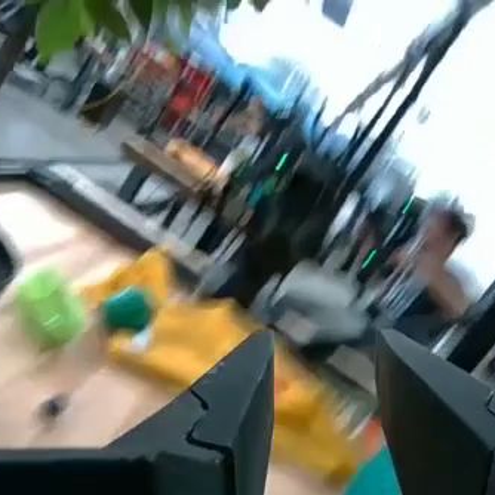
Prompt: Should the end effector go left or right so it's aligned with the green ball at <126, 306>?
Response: left

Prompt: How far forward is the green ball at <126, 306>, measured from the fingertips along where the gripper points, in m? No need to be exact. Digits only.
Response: 0.36

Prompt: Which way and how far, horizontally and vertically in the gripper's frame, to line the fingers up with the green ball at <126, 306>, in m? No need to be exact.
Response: 0.18 left; 0.15 down

